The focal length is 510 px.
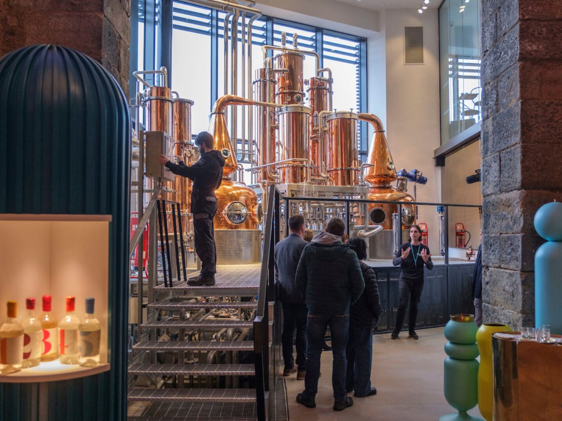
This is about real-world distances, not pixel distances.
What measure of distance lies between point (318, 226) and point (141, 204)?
140 inches

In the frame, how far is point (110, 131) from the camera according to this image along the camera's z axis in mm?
2213

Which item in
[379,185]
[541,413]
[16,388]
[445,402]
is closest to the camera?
[16,388]

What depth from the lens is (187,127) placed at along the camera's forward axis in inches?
343

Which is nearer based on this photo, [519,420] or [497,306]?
[519,420]

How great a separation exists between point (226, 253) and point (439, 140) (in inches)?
395

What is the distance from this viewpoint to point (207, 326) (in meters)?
4.24

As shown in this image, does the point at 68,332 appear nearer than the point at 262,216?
Yes

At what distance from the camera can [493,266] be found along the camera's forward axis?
12.0 ft

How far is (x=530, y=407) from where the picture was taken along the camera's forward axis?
104 inches

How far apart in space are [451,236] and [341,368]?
10.6 metres

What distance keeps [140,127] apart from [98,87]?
7483 mm

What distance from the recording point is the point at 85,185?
213cm

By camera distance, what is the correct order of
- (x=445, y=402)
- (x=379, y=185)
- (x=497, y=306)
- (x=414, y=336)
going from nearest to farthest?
(x=497, y=306) → (x=445, y=402) → (x=414, y=336) → (x=379, y=185)

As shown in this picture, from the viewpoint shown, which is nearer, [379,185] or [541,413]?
[541,413]

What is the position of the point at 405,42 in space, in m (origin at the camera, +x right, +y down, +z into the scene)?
(3.81, -5.14, 15.58)

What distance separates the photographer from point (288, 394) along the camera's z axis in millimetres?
4563

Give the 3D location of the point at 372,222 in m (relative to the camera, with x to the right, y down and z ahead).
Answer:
(1.75, 0.23, 9.76)

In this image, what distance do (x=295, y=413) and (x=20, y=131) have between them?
3.06 meters

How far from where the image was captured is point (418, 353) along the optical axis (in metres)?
6.04

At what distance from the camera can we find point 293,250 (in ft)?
16.0

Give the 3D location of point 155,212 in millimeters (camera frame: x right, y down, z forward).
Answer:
(-1162, 16, 4711)

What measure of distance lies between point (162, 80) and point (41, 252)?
767 cm
